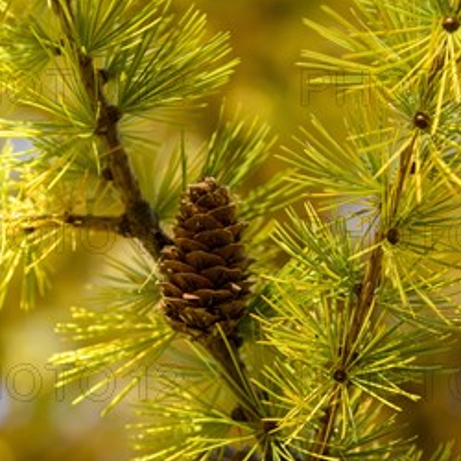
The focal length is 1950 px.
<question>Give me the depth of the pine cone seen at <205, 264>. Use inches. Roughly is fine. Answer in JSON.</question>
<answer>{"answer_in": 15}</answer>
